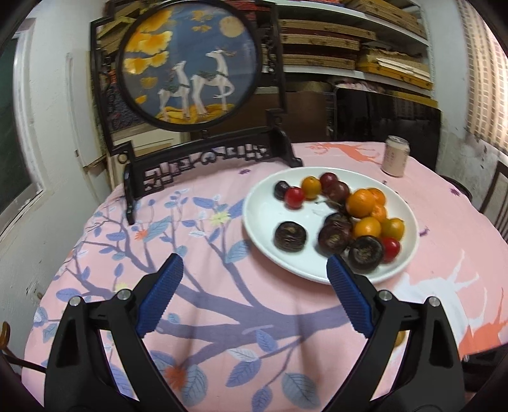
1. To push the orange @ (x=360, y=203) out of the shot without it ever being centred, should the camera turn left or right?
left
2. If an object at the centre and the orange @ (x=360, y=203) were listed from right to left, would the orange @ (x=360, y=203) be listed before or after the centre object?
before
